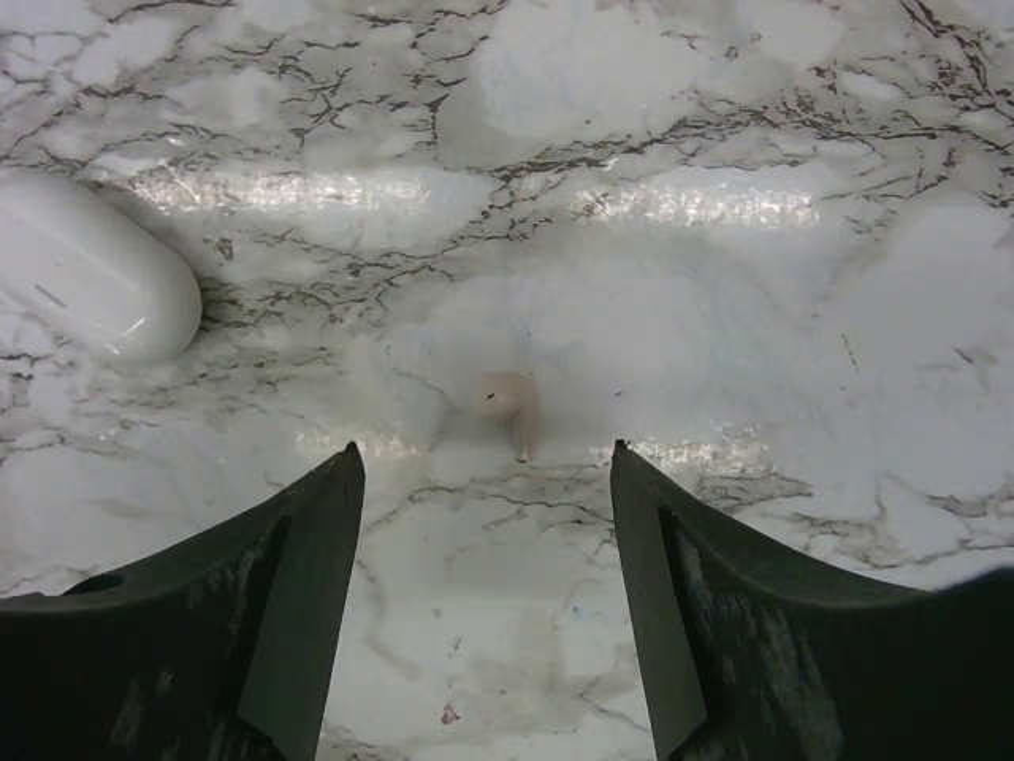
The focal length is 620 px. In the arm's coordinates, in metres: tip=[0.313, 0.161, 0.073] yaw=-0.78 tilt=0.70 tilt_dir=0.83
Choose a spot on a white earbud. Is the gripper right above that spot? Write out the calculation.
White earbud: pixel (504, 395)
Going straight down, the gripper lands at: (497, 413)
Offset right in the image ≈ 0.002 m
Offset up in the image ≈ 0.006 m
Image right, in the arm's axes = (cos(yaw), sin(yaw)) = (cos(-0.78), sin(-0.78)) = (0.711, -0.703)
Image up, in the arm's axes = (-sin(yaw), cos(yaw)) = (0.703, 0.711)
Move = offset right × image right + offset up × image up = 0.002 × (0.711, -0.703) + 0.006 × (0.703, 0.711) = (0.006, 0.003) m
Target = tip + move = (0.313, 0.161) + (0.006, 0.003) = (0.319, 0.164) m
Length of the move = √(0.006² + 0.003²) = 0.007 m
Lined up (within 0.02 m)? 0.007 < 0.02, so yes
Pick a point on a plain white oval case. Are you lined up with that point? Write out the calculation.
Plain white oval case: pixel (83, 268)
Going straight down, the gripper lands at: (497, 413)
Offset right in the image ≈ -0.115 m
Offset up in the image ≈ 0.048 m
Image right, in the arm's axes = (cos(yaw), sin(yaw)) = (cos(-0.78), sin(-0.78)) = (0.711, -0.703)
Image up, in the arm's axes = (-sin(yaw), cos(yaw)) = (0.703, 0.711)
Move = offset right × image right + offset up × image up = -0.115 × (0.711, -0.703) + 0.048 × (0.703, 0.711) = (-0.048, 0.115) m
Target = tip + move = (0.313, 0.161) + (-0.048, 0.115) = (0.265, 0.276) m
Length of the move = √((-0.048)² + 0.115²) = 0.125 m
Lined up (within 0.02 m)? 0.125 ≥ 0.02, so no
